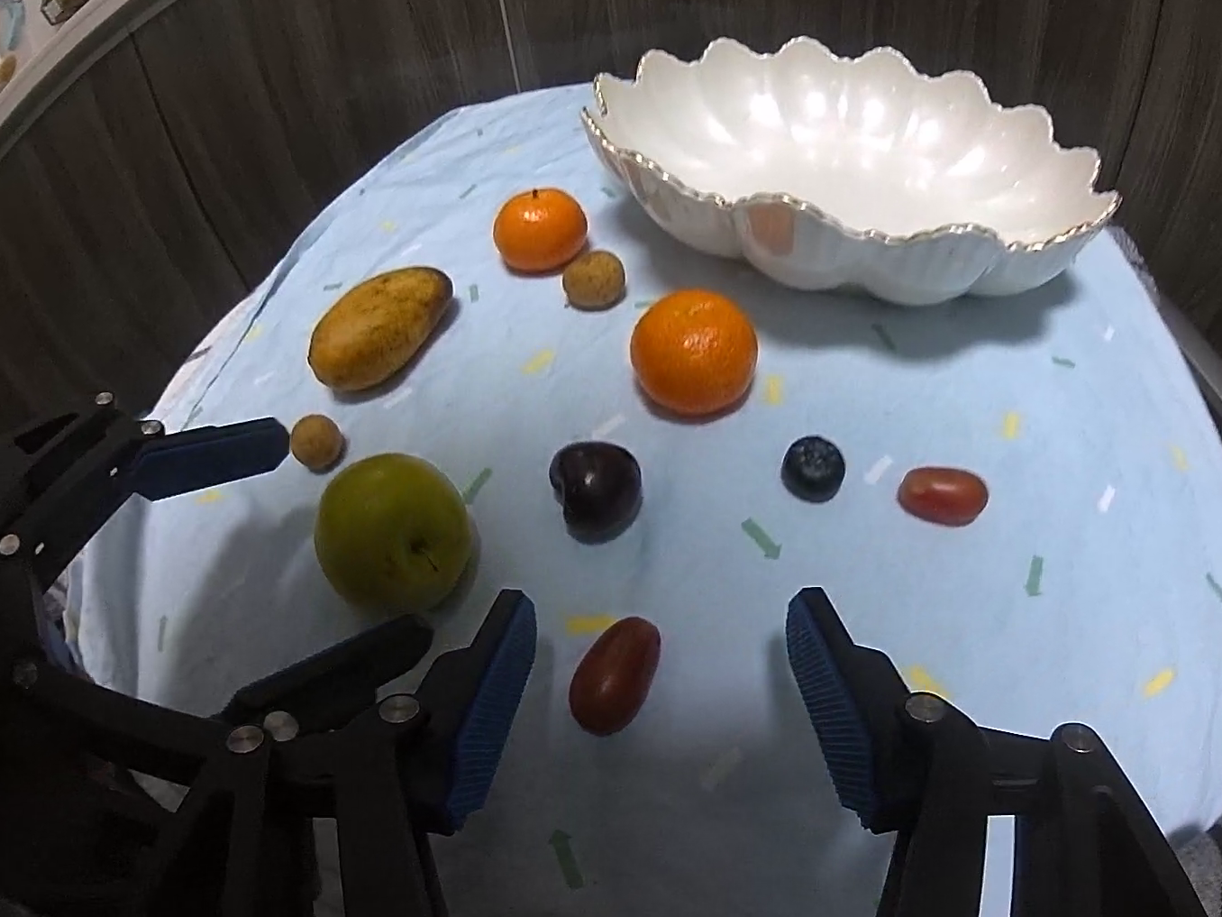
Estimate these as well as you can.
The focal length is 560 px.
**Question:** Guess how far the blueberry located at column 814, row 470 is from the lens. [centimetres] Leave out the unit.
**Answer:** 17.0

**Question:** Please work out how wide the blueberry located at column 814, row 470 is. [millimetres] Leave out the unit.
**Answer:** 20

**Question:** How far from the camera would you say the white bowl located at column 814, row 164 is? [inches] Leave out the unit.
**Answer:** 12.2

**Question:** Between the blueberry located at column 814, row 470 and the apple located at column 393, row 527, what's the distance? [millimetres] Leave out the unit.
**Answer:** 125

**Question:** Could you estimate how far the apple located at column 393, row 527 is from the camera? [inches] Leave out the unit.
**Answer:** 5.3

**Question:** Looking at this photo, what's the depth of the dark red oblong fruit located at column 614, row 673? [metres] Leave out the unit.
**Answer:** 0.133

